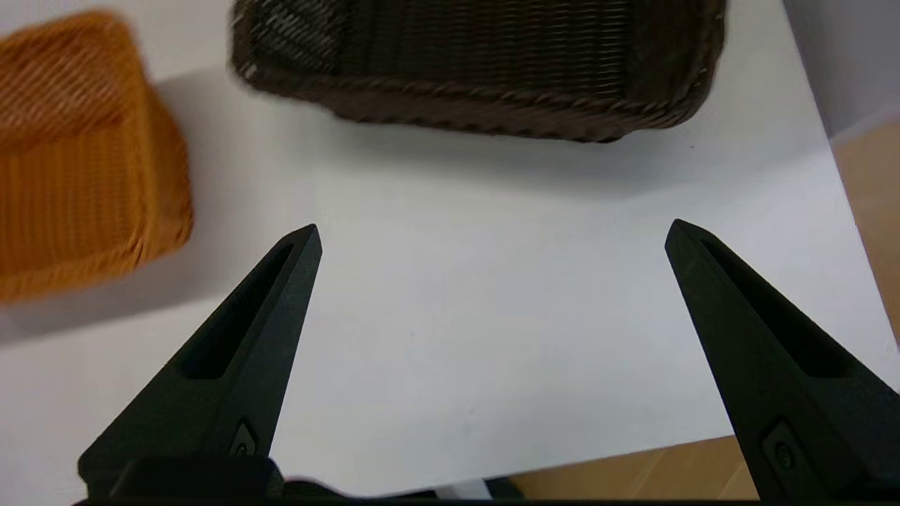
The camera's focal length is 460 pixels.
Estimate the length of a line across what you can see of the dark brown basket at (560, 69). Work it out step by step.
Actual span ≈ 30.1 cm
Opposite edges: (235, 70), (714, 70)
Apparent span = 714 − 235 = 479 px
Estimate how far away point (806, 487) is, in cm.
7.2
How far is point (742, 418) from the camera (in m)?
0.089
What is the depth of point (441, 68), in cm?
39.3
